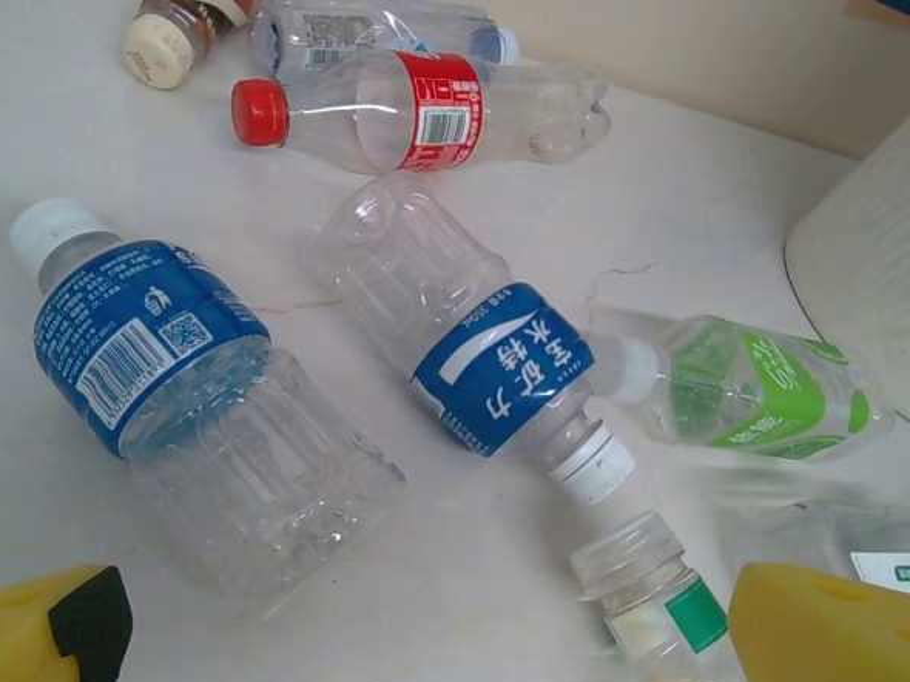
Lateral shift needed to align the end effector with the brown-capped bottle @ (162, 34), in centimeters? 13.2 centimeters to the left
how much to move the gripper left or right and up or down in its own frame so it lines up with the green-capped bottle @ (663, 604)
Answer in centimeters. 8.5 centimeters to the right / 9.5 centimeters down
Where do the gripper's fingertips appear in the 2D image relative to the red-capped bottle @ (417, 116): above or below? below
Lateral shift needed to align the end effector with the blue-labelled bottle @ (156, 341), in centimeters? 7.9 centimeters to the left
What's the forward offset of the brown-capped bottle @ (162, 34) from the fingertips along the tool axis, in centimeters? 27.5 centimeters
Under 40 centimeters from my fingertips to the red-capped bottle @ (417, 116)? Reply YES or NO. YES
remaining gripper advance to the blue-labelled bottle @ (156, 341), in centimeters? 9.4 centimeters
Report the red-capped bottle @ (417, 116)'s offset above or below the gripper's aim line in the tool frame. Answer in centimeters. 5.5 centimeters up
